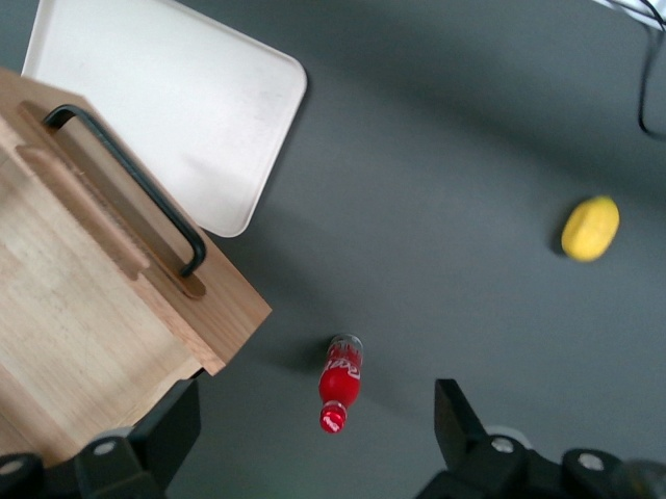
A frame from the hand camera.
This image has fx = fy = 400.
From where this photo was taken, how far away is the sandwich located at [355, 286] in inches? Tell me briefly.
I don't see any sandwich in this image.
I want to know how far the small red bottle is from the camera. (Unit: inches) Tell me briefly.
That's 19.6 inches.
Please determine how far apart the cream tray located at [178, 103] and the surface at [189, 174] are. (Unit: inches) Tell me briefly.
About 3.9 inches apart.
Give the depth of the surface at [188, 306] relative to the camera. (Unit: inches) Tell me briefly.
That's 12.0 inches.
